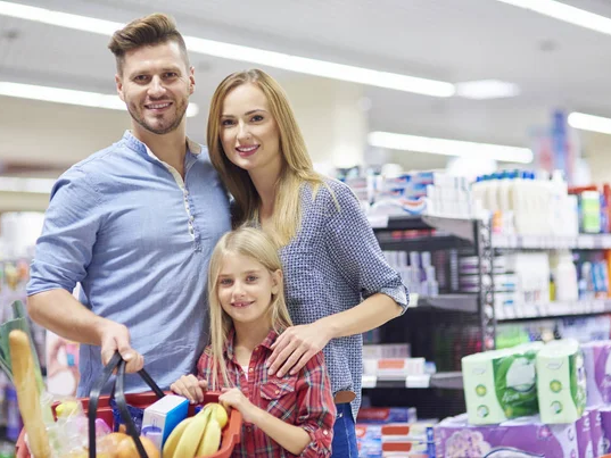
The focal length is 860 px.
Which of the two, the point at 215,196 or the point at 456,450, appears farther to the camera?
the point at 456,450

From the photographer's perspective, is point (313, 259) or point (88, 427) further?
point (313, 259)

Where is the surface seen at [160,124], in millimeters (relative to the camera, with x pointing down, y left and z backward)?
(-271, 374, -2220)

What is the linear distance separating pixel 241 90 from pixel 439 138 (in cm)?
1499

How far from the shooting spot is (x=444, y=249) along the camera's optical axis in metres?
4.40

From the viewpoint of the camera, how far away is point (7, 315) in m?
6.09

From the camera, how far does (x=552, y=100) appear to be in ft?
45.3

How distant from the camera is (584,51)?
10.7 metres

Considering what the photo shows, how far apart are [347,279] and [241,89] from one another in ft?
1.88

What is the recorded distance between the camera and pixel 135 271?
2138 millimetres

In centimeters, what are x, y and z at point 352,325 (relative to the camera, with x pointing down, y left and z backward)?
(24, -12, -211)

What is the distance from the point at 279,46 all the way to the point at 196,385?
312 inches

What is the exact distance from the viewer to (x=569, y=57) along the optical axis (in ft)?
36.2

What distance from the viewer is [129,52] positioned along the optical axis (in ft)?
7.30

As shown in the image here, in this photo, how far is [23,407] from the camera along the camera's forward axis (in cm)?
155

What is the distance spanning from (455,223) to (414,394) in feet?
3.01

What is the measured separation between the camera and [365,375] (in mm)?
4183

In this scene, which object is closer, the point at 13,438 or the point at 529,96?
the point at 13,438

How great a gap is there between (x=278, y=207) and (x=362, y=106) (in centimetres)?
1016

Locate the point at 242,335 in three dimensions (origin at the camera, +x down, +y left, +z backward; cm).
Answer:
(27, 16, -217)

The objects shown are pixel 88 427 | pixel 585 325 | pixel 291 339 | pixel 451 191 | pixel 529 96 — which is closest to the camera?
pixel 88 427

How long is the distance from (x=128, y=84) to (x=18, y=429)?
4.53 meters

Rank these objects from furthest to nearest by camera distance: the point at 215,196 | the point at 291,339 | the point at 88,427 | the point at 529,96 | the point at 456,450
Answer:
the point at 529,96
the point at 456,450
the point at 215,196
the point at 291,339
the point at 88,427
